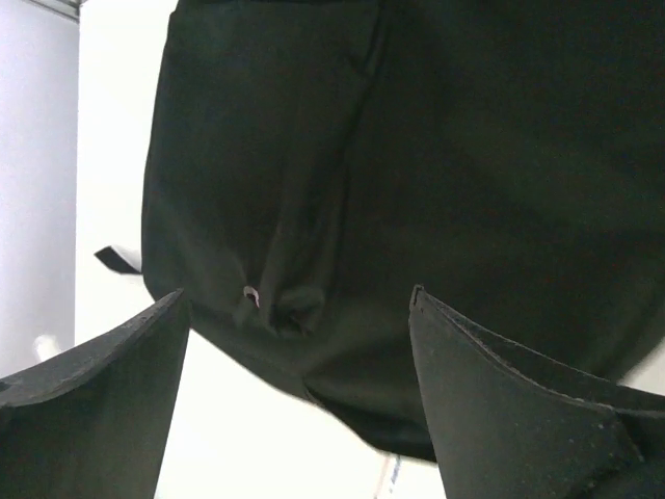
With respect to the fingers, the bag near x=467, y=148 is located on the right.
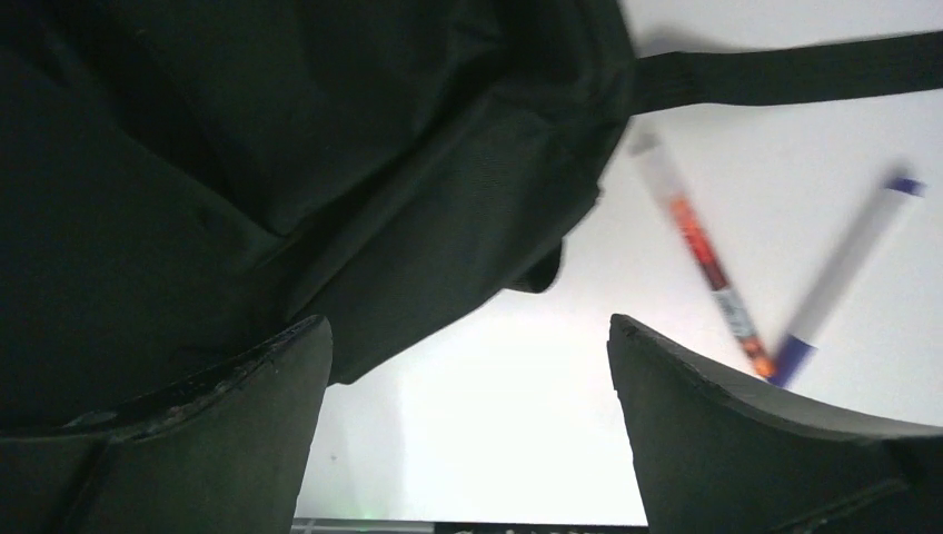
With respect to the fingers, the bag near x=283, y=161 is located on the left.
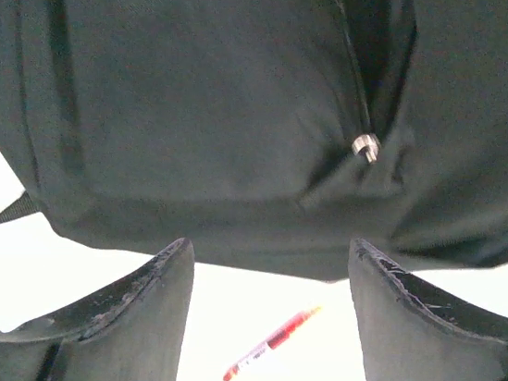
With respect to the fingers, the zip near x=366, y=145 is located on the right.
